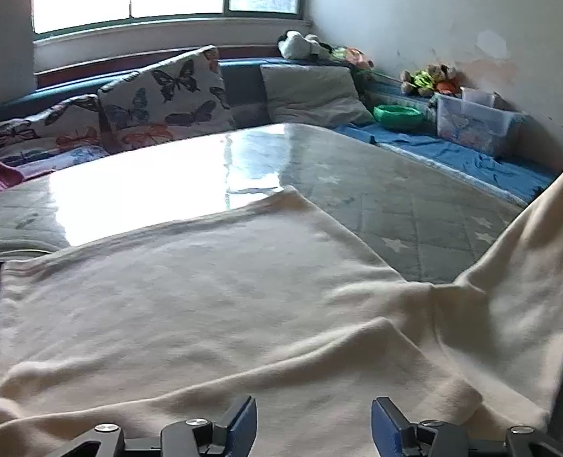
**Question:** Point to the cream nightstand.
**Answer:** I can't find the cream nightstand in this picture.

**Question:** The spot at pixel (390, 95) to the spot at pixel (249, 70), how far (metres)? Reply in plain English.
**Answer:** About 0.88 m.

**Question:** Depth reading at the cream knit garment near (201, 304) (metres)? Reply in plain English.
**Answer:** I'd say 0.26 m.

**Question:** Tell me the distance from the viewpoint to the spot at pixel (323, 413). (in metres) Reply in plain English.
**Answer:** The depth is 0.18 m.

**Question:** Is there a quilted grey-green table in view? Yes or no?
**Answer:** Yes

